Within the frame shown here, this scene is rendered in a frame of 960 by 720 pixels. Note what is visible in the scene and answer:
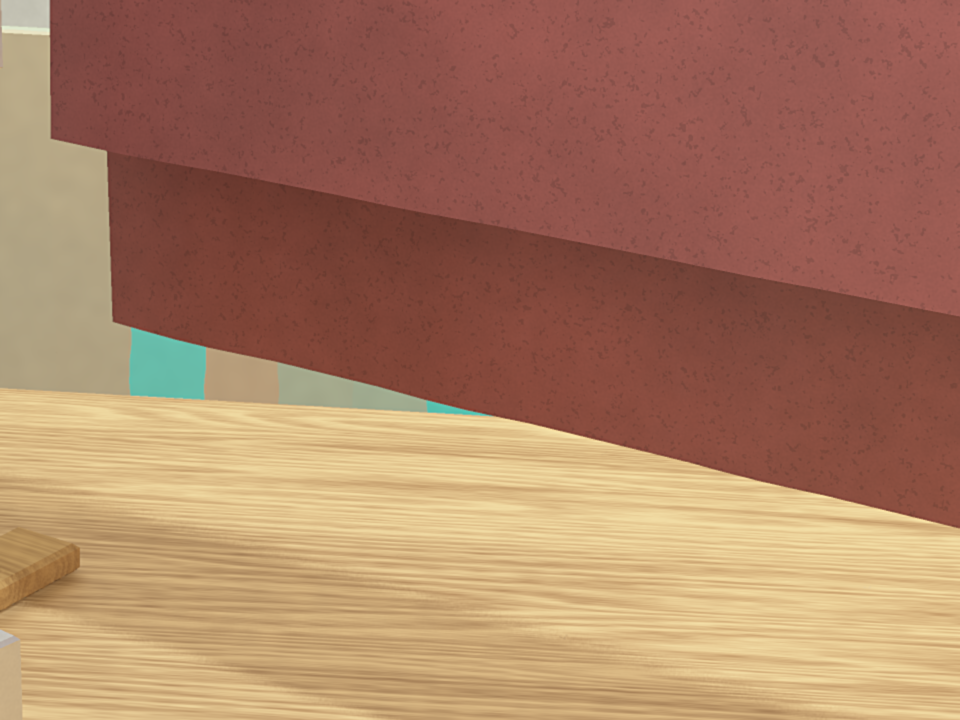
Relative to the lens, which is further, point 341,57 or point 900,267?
point 341,57

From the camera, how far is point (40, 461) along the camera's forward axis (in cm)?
86.2

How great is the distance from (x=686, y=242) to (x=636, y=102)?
0.037m

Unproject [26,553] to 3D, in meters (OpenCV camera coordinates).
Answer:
(-0.168, 0.072, 0.748)

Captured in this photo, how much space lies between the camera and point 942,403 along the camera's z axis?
505mm

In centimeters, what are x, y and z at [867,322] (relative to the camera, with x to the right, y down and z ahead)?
(9.8, -0.9, 50.9)

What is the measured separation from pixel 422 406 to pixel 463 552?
383 millimetres

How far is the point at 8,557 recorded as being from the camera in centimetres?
74.4

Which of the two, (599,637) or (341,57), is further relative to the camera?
(599,637)

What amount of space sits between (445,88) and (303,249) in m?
0.089

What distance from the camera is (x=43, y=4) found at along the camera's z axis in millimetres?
3380

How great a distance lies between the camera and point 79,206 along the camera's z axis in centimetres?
114.1

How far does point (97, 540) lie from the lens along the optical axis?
79.0 cm

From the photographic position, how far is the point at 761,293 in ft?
1.706

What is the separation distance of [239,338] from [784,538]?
0.301 m

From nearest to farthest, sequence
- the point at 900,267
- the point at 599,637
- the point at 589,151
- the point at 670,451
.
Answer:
the point at 900,267 < the point at 589,151 < the point at 670,451 < the point at 599,637

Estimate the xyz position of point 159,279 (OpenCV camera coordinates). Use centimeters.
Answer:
(-9.8, -2.5, 61.8)

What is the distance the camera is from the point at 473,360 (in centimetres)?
57.0

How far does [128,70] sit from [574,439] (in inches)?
15.46

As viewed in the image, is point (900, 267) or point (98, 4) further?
point (98, 4)

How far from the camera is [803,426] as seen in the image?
1.724ft

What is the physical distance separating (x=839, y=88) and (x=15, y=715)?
0.240 metres

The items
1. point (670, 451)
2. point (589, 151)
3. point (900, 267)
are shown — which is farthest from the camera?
point (670, 451)
